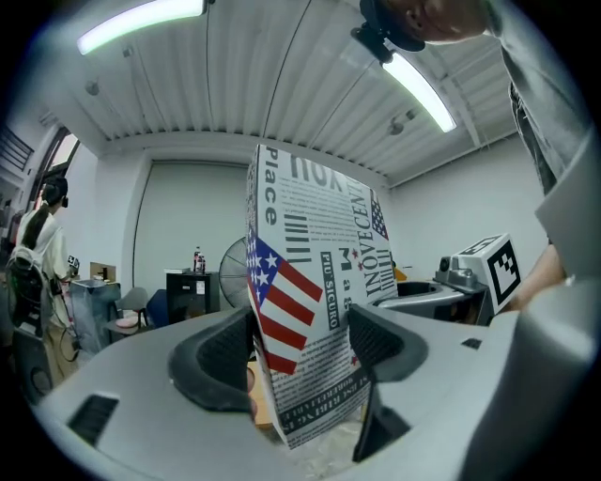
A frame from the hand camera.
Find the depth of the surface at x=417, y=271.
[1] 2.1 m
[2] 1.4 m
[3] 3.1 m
1

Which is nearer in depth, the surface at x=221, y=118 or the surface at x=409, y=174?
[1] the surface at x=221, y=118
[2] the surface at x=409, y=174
1

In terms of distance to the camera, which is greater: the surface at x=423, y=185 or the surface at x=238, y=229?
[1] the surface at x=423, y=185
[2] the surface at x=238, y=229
1

